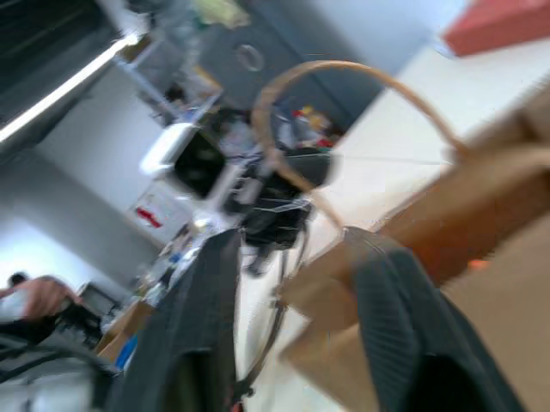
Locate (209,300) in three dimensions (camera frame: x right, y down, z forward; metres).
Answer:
(-0.012, 0.018, 0.065)

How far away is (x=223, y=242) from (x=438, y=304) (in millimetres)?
51

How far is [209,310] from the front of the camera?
64 millimetres

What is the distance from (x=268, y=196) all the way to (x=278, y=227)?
28mm

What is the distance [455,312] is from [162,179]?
20.2cm

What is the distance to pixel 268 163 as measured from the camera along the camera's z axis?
24.3 centimetres

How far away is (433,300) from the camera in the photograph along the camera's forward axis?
0.065 metres

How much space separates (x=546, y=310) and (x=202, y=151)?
202 mm

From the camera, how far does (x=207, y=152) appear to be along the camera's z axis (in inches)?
9.20

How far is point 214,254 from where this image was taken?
0.080 metres

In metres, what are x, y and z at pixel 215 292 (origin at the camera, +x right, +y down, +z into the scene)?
(-0.011, 0.017, 0.068)

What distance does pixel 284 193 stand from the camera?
0.247 metres

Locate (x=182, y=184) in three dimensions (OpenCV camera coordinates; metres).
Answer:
(-0.061, -0.015, 0.236)

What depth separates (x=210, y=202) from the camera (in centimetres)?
25.1

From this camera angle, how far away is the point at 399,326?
0.211 feet

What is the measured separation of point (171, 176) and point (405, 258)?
186 millimetres

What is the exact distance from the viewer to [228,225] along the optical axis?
0.257 m
